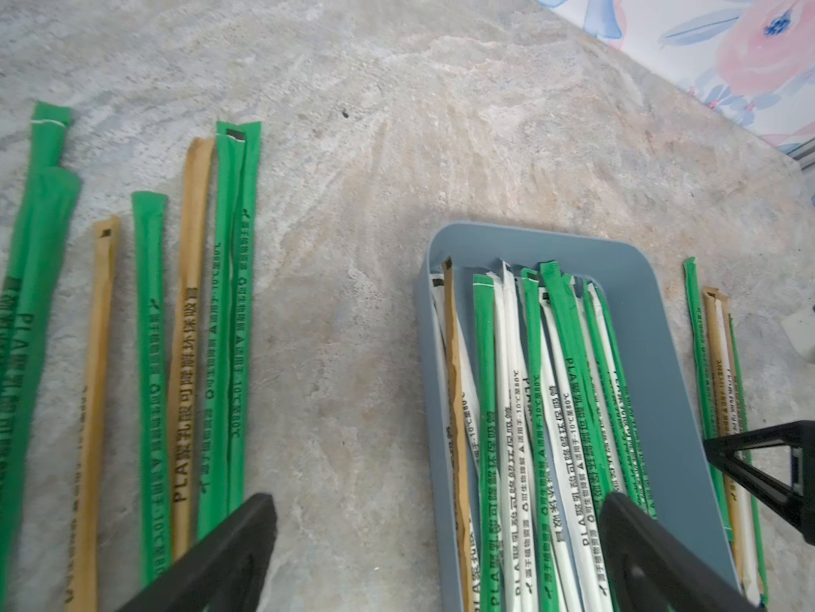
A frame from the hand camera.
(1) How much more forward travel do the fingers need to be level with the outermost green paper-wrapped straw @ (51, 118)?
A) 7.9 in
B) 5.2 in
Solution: B) 5.2 in
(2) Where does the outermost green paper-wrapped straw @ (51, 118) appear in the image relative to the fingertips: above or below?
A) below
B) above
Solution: B) above
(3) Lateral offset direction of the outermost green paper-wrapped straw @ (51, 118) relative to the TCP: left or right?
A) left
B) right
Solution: A) left
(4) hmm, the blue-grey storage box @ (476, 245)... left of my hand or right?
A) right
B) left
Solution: A) right
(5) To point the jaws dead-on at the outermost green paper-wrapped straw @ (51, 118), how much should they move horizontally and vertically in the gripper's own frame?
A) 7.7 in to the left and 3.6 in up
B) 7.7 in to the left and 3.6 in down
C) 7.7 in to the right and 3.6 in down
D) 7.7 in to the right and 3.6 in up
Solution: A) 7.7 in to the left and 3.6 in up
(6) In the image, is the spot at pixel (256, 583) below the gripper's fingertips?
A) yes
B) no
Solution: A) yes
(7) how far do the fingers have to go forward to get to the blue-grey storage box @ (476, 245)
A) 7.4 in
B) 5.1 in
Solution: A) 7.4 in
